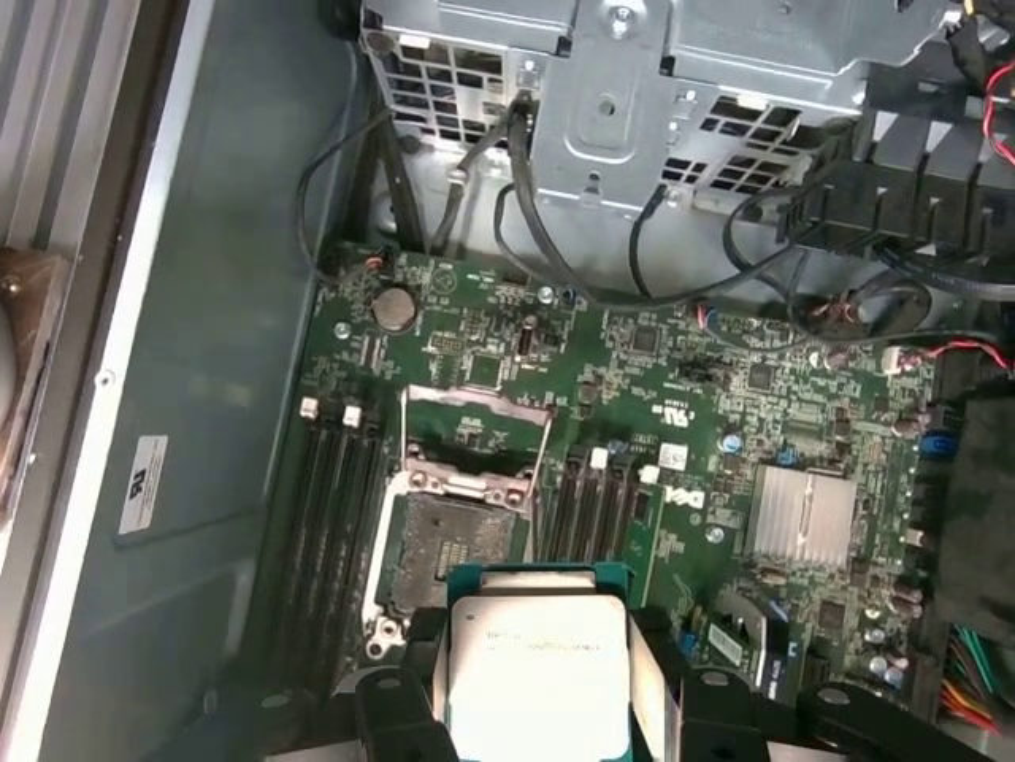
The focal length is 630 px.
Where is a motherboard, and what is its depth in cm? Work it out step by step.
Pixel: (484, 416)
Edges: (280, 466), (911, 492)
Size in the image = sqrt((911 - 280)^2 + (492 - 466)^2) = 632 px
True size: about 30.4 cm
Distance = focal length * true size / size in the image = 630 * 30.4 / 632 = 30.3 cm
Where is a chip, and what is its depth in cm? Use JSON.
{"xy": [763, 373], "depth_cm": 30.4}
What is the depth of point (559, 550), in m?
0.296
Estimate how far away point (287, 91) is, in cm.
24.2
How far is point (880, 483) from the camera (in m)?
0.301
